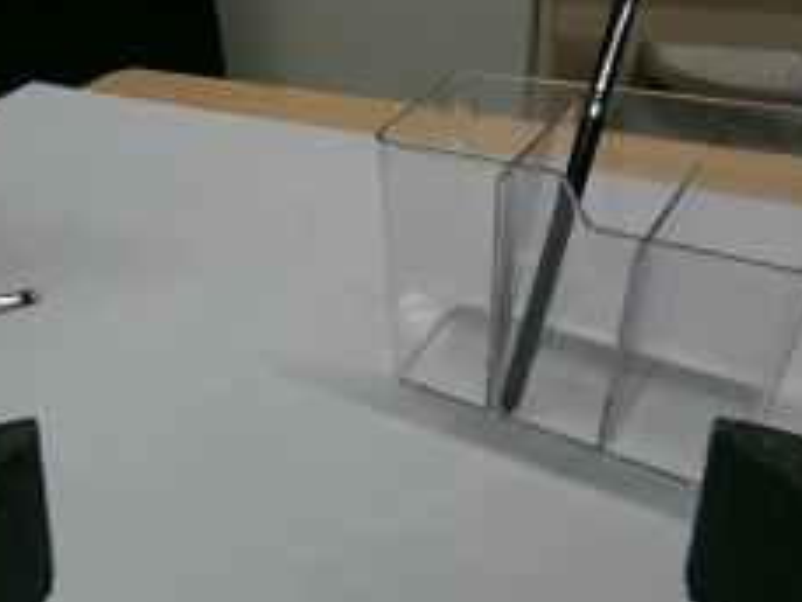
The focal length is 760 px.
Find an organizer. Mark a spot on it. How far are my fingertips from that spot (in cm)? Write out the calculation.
Where the fingertips would meet: pixel (359, 450), depth ≈ 11.2 cm
Organizer: pixel (726, 180), depth ≈ 23.6 cm
Forward = object depth - fingertip depth = 23.6 - 11.2 = 12.4 cm
Right of the fingertips ≈ 12.5 cm
Down from the fingertips ≈ -7.7 cm
Straight-line distance = sqrt(forward^2 + right^2 + down^2) = sqrt(12.4^2 + 12.5^2 + (-7.7)^2) = 19.2 cm
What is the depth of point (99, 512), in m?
0.273
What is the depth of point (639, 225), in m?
0.264
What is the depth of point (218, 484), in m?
0.276
